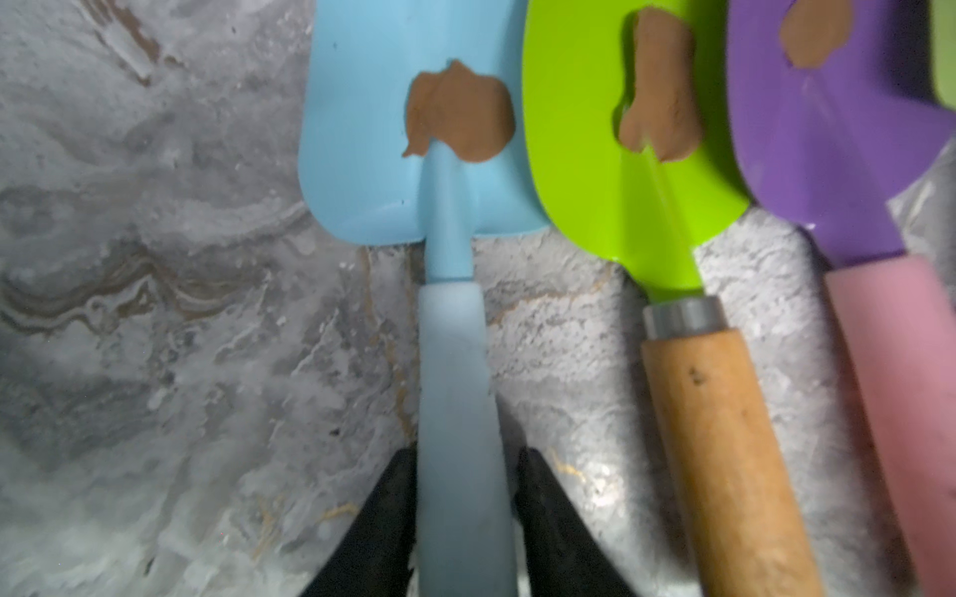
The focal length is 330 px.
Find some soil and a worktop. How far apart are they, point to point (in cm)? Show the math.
Soil: pixel (460, 116), depth ≈ 9.3 cm
Worktop: pixel (155, 336), depth ≈ 10.2 cm
Offset in the image plane ≈ 11.0 cm
Depth offset = 10.2 - 9.3 = 0.9 cm
Total distance = sqrt(offset in the image plane^2 + depth offset^2) = sqrt(11.0^2 + 0.9^2) = 11.0 cm
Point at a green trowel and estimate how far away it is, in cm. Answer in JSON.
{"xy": [621, 170], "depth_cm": 8.8}
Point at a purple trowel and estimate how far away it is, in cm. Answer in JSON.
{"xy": [828, 155], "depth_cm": 8.7}
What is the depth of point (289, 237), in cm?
10.0
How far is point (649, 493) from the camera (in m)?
0.10
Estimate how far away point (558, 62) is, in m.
0.09
